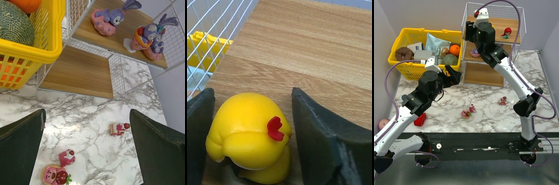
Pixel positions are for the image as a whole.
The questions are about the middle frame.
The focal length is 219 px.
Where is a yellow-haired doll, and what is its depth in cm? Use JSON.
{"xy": [246, 136], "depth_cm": 8.6}
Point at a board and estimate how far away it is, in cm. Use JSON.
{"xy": [349, 52], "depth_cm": 17.5}
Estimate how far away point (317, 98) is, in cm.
15.1
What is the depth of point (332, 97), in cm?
15.1
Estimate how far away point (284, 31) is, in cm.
19.4
